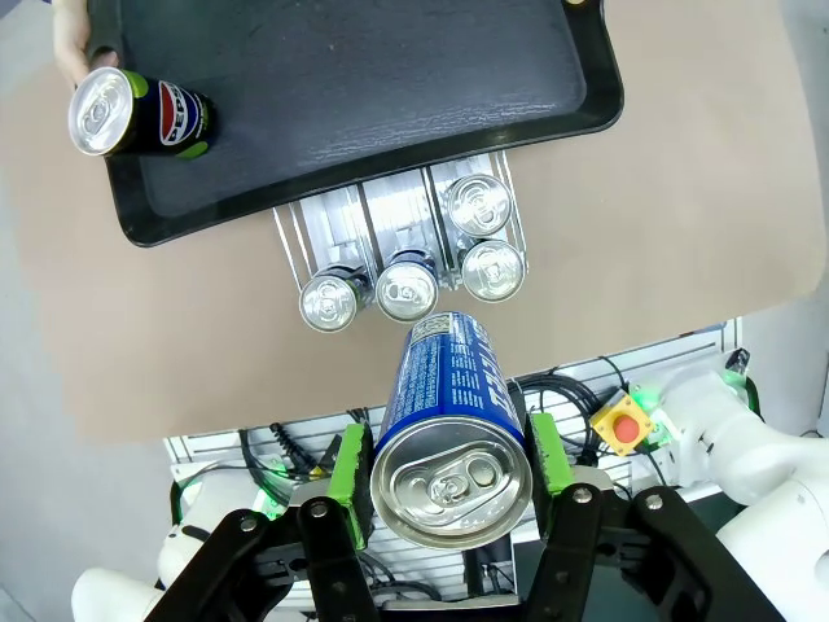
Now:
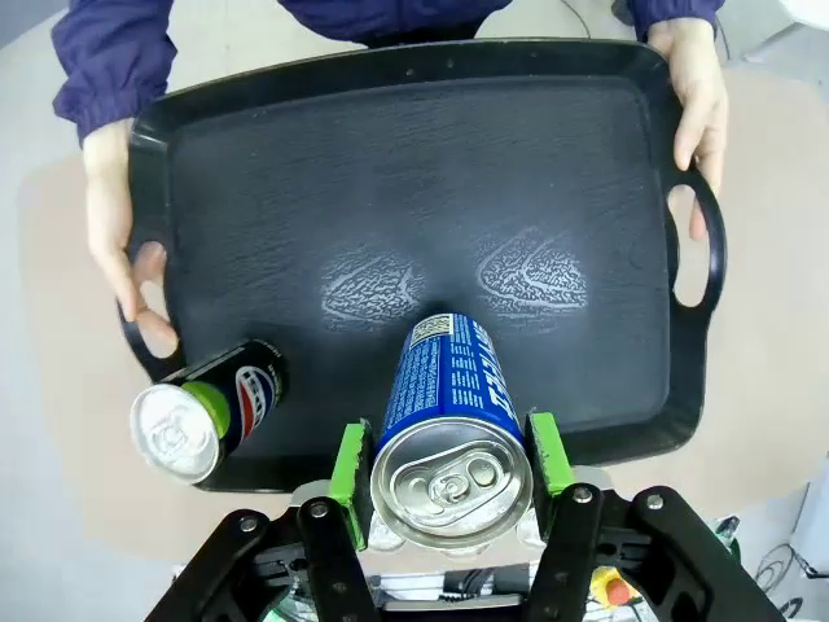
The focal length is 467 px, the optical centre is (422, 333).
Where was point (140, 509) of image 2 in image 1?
[120, 378]
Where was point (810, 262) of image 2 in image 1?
[752, 49]
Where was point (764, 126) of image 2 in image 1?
out of view
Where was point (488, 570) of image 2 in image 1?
hidden
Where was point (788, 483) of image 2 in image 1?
[786, 286]
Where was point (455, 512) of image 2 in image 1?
moved
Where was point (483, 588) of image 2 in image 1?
hidden
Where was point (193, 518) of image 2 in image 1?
[169, 374]
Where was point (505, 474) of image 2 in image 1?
moved
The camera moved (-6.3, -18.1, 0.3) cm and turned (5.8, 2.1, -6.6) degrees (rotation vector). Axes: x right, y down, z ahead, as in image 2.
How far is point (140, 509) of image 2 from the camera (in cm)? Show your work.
Same point in image 1: (120, 378)
Lens distortion: too large to triangulate
Depth ≈ 55.5 cm
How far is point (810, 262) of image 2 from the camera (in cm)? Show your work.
Same point in image 1: (752, 49)
Lens distortion: too large to triangulate
Depth ≈ 46.6 cm
